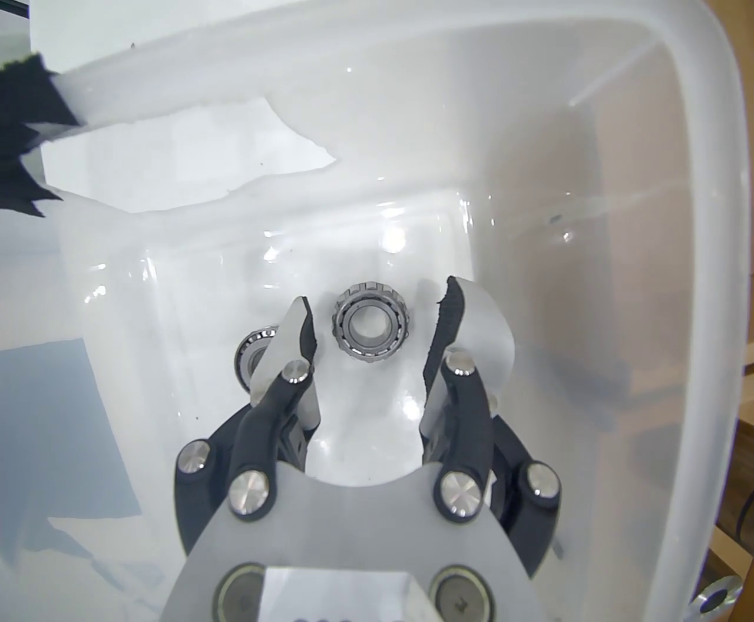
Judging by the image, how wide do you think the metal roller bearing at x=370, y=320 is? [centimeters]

about 3.5 centimetres

